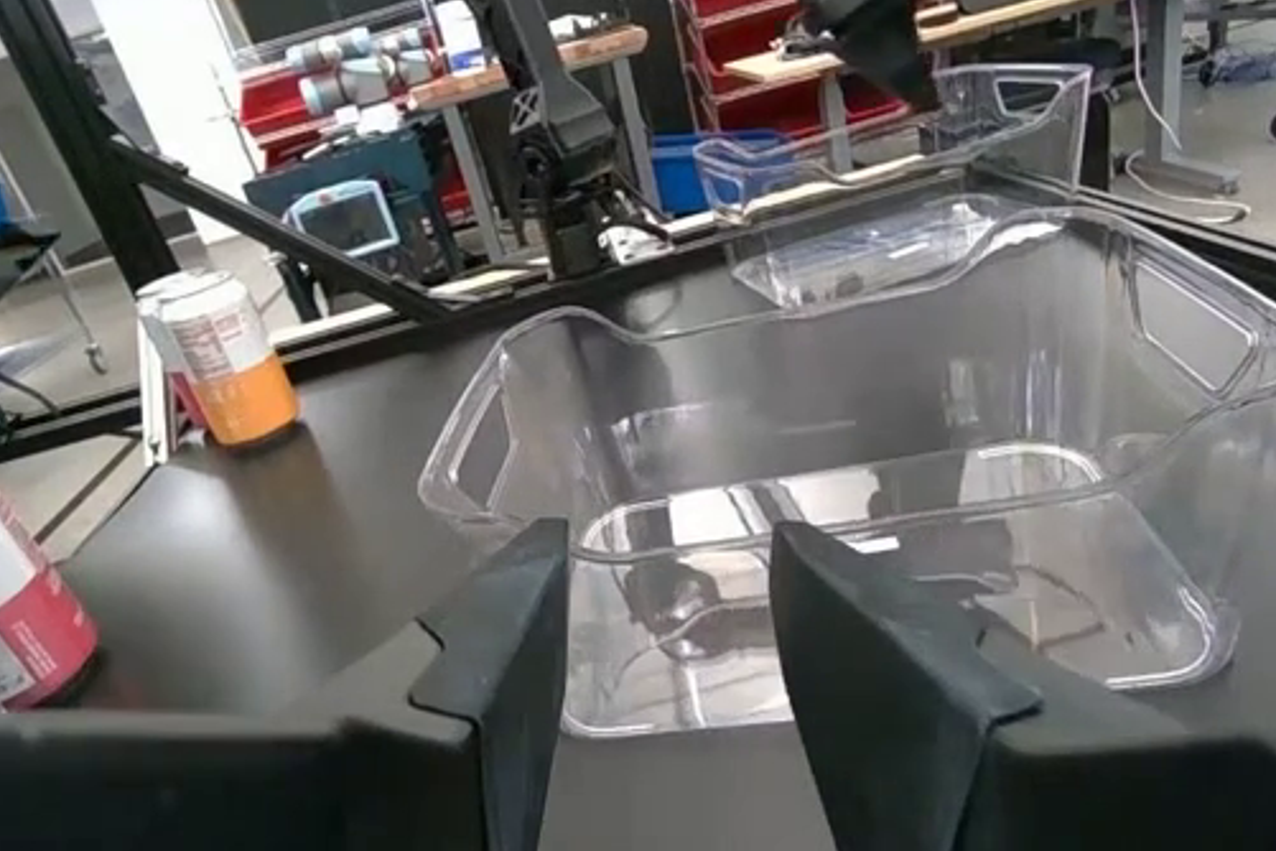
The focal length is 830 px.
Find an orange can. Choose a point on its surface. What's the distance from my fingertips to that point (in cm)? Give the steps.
Where the fingertips would meet: pixel (672, 546), depth ~ 10.9 cm
Orange can: pixel (210, 332), depth ~ 57.9 cm
Forward = object depth - fingertip depth = 57.9 - 10.9 = 47.0 cm
Right of the fingertips ~ -27.9 cm
Down from the fingertips ~ -7.0 cm
Total distance = sqrt(forward**2 + right**2 + down**2) = sqrt(47.0**2 + (-27.9)**2 + (-7.0)**2) = 55.1 cm
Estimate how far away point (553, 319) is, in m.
0.415
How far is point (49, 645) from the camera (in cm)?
38.6
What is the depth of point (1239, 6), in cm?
325.0
